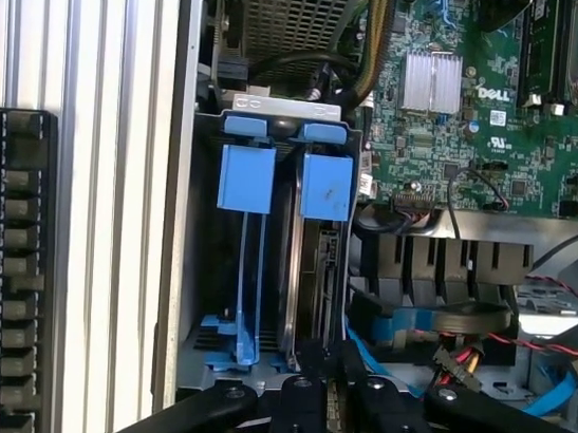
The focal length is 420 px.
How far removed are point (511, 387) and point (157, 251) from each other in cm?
26.1

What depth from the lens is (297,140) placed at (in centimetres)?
18.2

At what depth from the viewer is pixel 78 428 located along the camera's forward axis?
0.322 meters

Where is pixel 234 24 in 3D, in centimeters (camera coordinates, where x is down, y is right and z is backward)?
(-9.0, -2.6, -19.8)

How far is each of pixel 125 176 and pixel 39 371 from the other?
0.154 meters

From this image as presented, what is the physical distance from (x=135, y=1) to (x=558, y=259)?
1.293ft

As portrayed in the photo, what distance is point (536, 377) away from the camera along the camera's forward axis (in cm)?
23.5

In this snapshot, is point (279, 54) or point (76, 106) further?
point (76, 106)

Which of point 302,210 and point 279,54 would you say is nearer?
point 302,210

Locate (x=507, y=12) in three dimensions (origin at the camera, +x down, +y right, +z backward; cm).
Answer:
(-13.5, 14.4, -27.1)

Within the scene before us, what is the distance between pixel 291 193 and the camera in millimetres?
187

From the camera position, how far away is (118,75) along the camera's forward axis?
0.321 m

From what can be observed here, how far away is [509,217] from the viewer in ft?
1.113

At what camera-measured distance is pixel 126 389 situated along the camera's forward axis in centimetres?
32.6

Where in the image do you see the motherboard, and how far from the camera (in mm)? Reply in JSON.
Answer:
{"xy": [510, 126], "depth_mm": 327}

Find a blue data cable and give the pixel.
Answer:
(553, 395)

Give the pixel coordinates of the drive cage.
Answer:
[196,285]

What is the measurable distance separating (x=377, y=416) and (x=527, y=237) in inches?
12.32

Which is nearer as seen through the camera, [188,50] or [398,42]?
[188,50]

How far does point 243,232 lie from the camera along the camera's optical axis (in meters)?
0.195
